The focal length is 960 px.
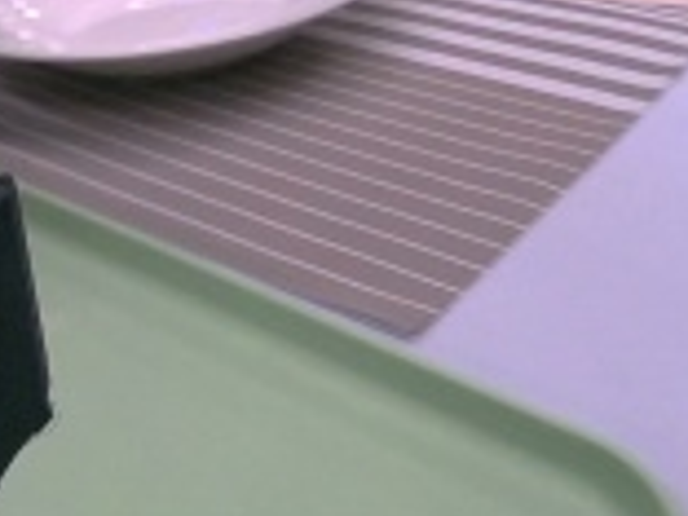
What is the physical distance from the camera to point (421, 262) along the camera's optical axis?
0.969ft

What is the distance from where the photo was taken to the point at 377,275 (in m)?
0.292

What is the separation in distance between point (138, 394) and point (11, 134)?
175mm

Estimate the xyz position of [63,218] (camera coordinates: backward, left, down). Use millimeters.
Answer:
(-317, 89, -13)

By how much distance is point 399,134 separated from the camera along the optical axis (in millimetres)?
362

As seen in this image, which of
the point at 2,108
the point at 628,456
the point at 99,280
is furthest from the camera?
the point at 2,108

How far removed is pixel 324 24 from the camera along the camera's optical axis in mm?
455

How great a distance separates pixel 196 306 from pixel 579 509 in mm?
126

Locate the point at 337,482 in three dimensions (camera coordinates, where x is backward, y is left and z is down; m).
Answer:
(-0.225, 0.001, 0.052)

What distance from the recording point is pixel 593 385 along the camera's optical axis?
24.6 centimetres

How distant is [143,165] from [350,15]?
0.153 meters

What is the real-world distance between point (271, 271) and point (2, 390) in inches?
8.52

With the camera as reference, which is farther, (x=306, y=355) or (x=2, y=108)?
(x=2, y=108)

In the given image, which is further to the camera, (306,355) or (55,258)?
(55,258)

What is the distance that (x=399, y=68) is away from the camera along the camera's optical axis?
0.409 metres

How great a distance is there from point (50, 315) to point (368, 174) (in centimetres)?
11.7

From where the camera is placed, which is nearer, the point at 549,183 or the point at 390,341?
the point at 390,341

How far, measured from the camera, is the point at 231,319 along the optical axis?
275mm

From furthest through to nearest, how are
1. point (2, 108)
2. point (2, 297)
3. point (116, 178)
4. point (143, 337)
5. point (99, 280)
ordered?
point (2, 108), point (116, 178), point (99, 280), point (143, 337), point (2, 297)

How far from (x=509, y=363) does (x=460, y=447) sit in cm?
3.6

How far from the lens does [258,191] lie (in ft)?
1.108

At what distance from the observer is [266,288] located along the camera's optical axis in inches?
10.67

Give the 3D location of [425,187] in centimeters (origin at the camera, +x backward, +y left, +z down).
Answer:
(-33.0, -2.9, -2.4)
